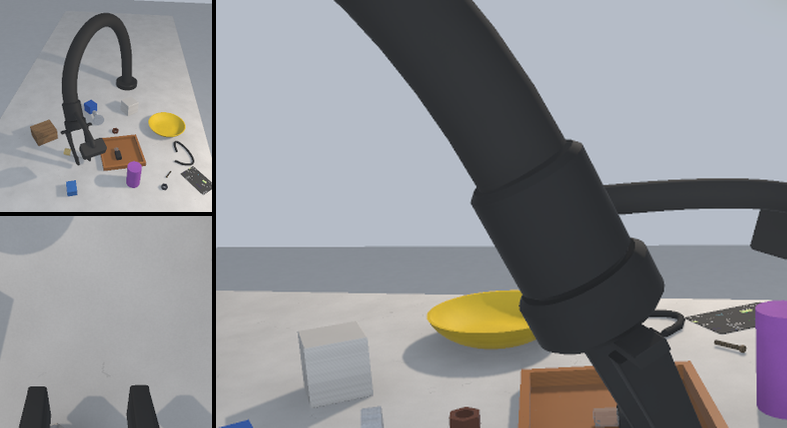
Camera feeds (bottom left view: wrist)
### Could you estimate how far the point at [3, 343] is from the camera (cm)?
Close to 12.5 centimeters.

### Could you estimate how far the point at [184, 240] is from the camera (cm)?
Close to 11.9 centimeters.

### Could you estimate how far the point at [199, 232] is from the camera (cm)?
Close to 11.9 centimeters.

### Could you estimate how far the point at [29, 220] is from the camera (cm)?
Close to 11.3 centimeters.

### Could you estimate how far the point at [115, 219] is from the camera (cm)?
Close to 11.5 centimeters.

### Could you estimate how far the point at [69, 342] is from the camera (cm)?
Close to 12.6 centimeters.

